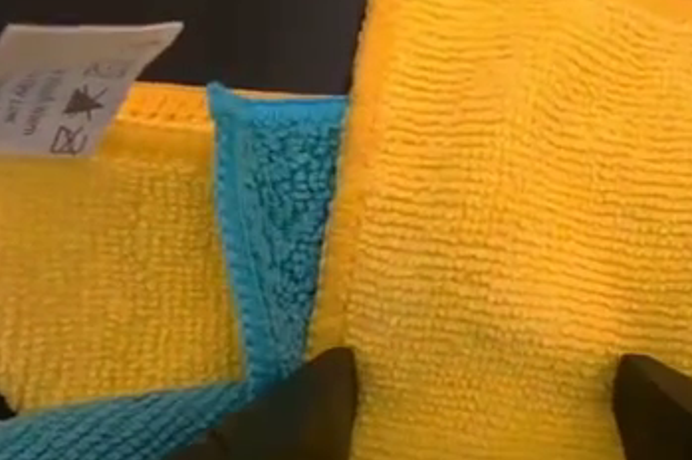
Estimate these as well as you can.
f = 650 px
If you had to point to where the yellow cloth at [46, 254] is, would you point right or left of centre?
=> Left.
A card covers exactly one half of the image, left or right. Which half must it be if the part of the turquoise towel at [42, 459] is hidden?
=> Left.
